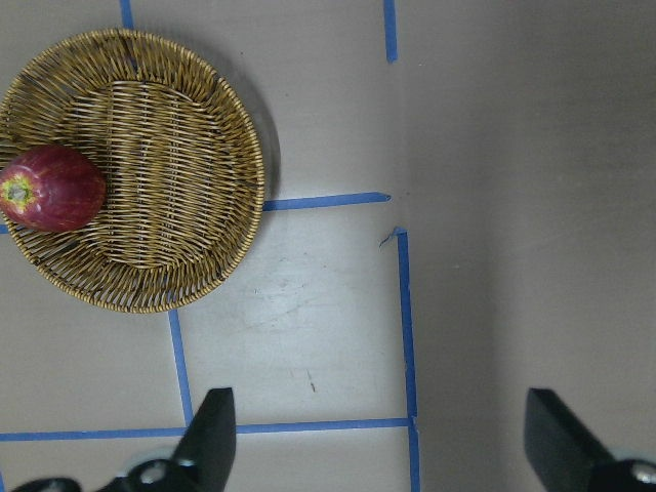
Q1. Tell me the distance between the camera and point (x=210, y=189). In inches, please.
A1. ~17.8 inches.

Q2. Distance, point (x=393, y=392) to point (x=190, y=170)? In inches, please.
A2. ~11.7 inches.

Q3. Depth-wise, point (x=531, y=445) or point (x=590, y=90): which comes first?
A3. Point (x=531, y=445).

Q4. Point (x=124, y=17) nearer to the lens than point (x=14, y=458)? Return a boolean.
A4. True

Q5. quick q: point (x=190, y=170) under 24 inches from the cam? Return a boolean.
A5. True

